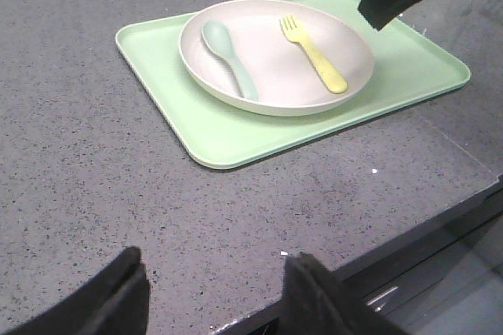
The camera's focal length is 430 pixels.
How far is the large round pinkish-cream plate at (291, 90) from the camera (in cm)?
47.7
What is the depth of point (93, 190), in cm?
37.4
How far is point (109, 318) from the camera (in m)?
0.085
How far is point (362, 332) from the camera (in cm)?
7.8
